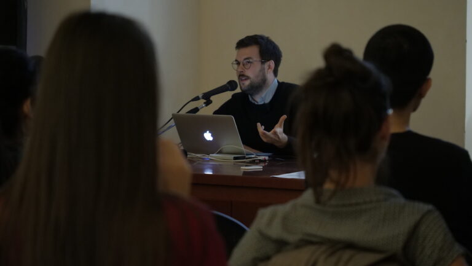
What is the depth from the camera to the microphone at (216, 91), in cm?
607.8
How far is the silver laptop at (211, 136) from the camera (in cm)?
613.3
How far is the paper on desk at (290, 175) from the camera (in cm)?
472.3
